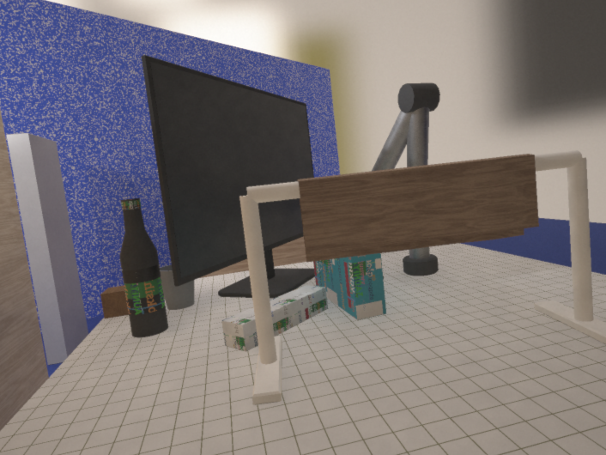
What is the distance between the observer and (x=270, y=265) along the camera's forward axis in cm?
95.6

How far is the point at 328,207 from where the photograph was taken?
1.559 ft

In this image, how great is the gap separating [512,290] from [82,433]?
662 mm

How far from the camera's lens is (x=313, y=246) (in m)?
0.476

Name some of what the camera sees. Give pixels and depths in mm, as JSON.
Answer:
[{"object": "monitor", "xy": [218, 166], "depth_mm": 779}, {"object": "cup", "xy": [176, 294], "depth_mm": 812}, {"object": "box", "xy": [282, 313], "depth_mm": 628}, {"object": "bottle", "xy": [142, 275], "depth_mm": 669}]

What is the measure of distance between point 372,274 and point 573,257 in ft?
0.891

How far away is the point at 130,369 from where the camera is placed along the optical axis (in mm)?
556

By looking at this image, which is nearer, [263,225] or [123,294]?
[123,294]

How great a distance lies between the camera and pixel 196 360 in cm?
55.9

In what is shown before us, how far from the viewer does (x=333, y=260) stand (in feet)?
2.338

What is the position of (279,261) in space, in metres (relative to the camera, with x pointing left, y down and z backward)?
(0.123, 0.177, -2.107)

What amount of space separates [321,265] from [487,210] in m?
0.367

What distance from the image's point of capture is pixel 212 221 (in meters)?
0.755

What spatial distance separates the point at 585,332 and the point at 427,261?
0.372 m

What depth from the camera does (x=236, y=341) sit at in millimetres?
580

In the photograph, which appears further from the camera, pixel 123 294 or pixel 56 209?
pixel 56 209

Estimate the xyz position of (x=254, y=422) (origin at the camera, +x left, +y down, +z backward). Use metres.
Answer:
(0.047, 0.191, -0.397)

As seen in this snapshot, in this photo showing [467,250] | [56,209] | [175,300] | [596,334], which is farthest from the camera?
[56,209]
